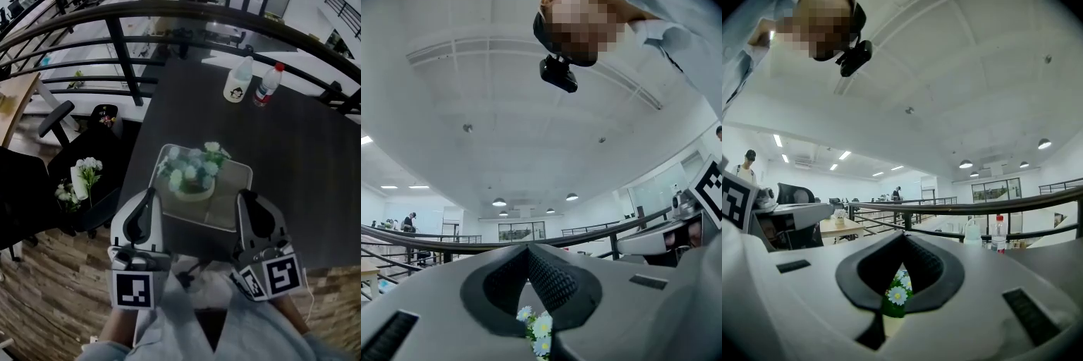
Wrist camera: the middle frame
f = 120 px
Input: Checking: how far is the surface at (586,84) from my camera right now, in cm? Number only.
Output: 206.4
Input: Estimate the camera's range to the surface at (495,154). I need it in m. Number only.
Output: 3.503
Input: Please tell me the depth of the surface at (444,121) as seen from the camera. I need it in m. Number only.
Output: 2.093
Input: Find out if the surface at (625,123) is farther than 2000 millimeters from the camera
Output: yep
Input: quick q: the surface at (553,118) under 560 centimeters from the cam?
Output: yep
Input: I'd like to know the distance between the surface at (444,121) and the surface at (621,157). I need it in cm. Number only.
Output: 582.8
